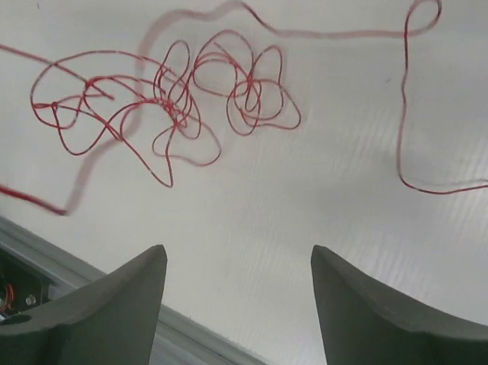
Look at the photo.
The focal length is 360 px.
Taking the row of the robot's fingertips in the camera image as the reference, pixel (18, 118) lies above it.
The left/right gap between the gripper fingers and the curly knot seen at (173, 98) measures 59 mm to the left.
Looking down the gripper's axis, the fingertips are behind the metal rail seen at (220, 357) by 37 mm.
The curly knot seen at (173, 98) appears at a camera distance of 333 mm.
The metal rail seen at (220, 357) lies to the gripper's left.
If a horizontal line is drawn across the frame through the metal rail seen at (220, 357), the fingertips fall above it.
